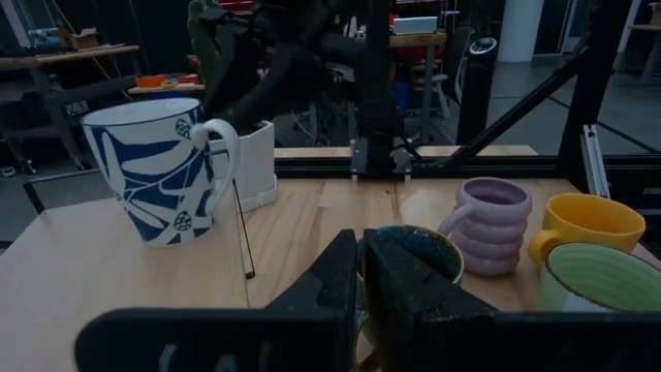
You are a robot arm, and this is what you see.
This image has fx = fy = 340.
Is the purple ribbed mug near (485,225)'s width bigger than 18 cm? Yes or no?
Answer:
No.
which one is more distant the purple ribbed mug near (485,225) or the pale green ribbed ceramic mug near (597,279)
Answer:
The purple ribbed mug.
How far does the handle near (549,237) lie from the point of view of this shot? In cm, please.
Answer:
35.8 cm.
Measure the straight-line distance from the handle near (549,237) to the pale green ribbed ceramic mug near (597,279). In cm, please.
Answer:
6.3 cm.
